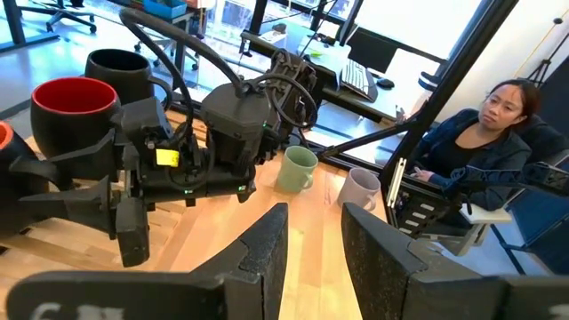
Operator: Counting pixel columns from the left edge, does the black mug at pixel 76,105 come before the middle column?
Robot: yes
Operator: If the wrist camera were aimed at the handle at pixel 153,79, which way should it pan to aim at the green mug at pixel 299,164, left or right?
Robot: right
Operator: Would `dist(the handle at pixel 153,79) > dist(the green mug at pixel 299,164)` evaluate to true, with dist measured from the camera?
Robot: no
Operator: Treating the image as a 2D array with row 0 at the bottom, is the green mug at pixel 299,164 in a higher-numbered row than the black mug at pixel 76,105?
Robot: no
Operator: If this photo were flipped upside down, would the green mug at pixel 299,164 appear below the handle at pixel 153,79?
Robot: no
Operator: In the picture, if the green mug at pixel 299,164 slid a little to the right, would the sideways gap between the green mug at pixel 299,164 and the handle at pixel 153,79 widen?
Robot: yes
